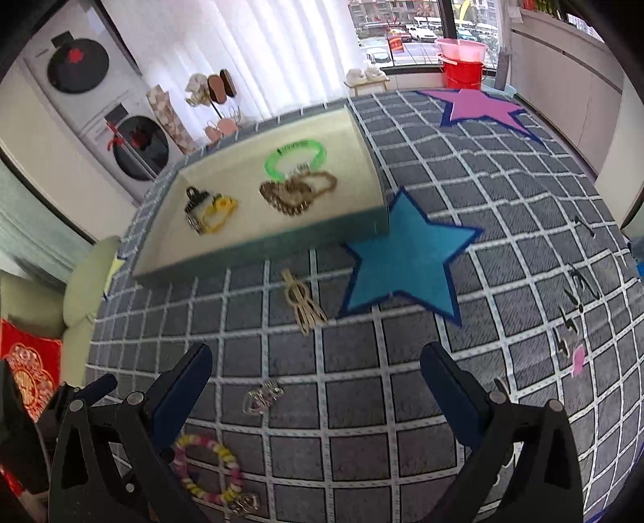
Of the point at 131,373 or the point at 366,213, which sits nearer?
the point at 366,213

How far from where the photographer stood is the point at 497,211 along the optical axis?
0.565ft

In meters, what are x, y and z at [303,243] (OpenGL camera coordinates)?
(-0.010, 0.025, -0.202)

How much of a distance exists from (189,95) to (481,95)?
6.102 feet

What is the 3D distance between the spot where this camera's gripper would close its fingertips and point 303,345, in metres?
0.047

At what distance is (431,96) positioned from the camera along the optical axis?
0.294 metres

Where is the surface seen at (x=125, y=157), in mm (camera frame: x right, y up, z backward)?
(-1131, 700, -1023)

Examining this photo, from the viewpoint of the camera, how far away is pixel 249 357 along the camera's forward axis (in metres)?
0.180

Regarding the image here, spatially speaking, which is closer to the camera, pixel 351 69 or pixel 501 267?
pixel 501 267

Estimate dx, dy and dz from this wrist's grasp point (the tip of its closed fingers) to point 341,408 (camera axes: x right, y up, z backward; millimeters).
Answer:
(16, -50, -13)

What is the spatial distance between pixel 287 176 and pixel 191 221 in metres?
0.137

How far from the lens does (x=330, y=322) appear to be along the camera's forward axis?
0.175 m

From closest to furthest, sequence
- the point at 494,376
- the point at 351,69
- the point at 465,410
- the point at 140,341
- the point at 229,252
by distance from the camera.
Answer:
the point at 465,410
the point at 494,376
the point at 229,252
the point at 140,341
the point at 351,69

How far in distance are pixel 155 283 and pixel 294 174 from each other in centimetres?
20.4

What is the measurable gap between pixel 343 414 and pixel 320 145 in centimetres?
27.5

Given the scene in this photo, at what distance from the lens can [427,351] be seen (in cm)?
9.4

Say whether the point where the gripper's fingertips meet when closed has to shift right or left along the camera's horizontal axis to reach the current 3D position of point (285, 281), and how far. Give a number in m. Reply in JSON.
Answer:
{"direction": "left", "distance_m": 0.024}

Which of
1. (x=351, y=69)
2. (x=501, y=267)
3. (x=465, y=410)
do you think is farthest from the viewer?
(x=351, y=69)

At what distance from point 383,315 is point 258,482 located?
0.155m

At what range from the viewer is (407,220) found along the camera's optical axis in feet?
0.647

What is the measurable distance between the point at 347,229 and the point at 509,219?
0.148 m

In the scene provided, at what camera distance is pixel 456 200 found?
191 mm

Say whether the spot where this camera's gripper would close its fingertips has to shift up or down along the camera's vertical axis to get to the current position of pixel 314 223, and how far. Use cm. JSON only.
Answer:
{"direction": "up", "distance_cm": 7.4}

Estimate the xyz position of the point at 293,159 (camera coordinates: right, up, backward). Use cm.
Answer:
(-2.8, 14.3, -28.5)

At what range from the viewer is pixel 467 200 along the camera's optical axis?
187 mm

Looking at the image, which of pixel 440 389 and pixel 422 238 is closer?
pixel 440 389

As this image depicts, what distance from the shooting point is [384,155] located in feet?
0.816
